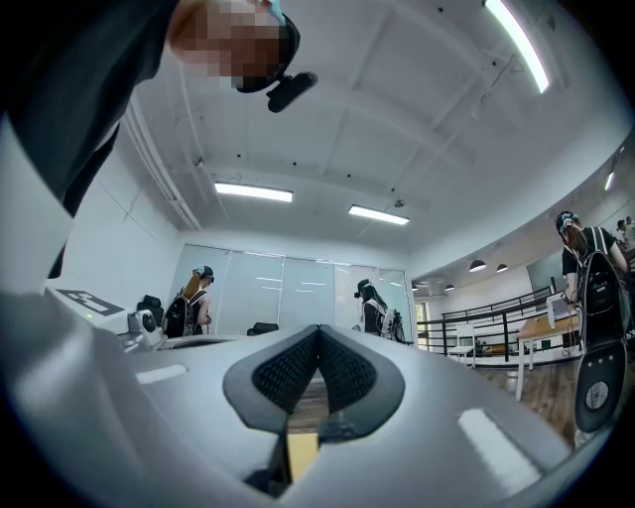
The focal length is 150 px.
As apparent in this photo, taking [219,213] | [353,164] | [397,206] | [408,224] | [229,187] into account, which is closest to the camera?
[229,187]

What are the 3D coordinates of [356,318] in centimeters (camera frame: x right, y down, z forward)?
(69.8, 128.0, 264.7)

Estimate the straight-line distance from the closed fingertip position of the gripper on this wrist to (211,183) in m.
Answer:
2.54

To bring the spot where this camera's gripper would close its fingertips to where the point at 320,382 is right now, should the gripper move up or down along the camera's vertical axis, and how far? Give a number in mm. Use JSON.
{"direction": "down", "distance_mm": 2125}

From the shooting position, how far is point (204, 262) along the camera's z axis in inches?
95.49

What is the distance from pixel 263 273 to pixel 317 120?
2634mm

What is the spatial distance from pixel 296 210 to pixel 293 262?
1.23 metres

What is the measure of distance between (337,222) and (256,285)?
2245 mm

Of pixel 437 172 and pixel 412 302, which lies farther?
pixel 412 302

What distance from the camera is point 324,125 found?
5.928ft

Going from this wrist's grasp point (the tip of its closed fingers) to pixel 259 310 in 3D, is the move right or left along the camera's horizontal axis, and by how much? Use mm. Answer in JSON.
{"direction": "left", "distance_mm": 1016}

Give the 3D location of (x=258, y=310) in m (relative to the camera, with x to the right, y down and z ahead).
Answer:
(-1.037, 0.996, 2.340)

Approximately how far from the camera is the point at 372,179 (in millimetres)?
2643

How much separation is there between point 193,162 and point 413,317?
4.86m

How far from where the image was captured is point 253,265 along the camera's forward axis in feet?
8.67

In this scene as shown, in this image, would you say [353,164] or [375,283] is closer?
[353,164]

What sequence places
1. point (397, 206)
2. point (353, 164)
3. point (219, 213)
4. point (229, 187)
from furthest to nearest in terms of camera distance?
point (219, 213) > point (353, 164) > point (397, 206) > point (229, 187)

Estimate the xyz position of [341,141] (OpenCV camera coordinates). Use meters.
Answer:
(0.345, -1.723, 2.027)

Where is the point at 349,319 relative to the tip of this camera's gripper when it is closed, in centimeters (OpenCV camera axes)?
(56.4, 122.4, 250.7)

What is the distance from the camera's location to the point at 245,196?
3.02 meters

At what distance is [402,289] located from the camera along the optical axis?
3.23m

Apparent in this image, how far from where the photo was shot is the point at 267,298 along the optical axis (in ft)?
8.08

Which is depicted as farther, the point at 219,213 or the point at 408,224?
the point at 408,224

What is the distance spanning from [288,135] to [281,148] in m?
0.26

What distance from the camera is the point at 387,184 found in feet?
8.89

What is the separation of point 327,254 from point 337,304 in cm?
101.2

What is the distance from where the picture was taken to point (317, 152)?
2216 mm
